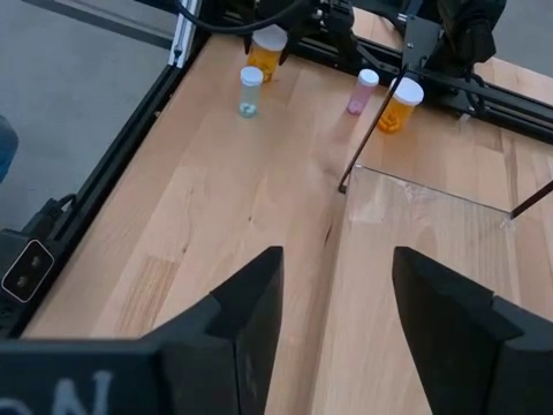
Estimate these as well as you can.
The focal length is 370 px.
Question: From this vantage point, how far off is the surface at [436, 390]?
a) 3.2 centimetres
b) 5.0 centimetres
c) 7.9 centimetres
d) 12.4 centimetres
Answer: c) 7.9 centimetres

Question: In terms of distance from the camera, does the surface at [403, 296] exceed the surface at [5, 327]?
a) Yes
b) No
Answer: b) No

Question: camera distance: the surface at [527, 168] less than the surface at [482, 242]?
a) No
b) Yes
Answer: a) No

Question: From where this photo was taken, how far away is the surface at [327, 293]?
a) 19.9 centimetres
b) 61.8 centimetres
c) 35.1 centimetres
Answer: c) 35.1 centimetres

Question: Work out how far the surface at [202, 188] is from the camera's viewpoint.
a) 79.4 centimetres
b) 42.3 centimetres
c) 280.0 centimetres
d) 149.1 centimetres
Answer: b) 42.3 centimetres

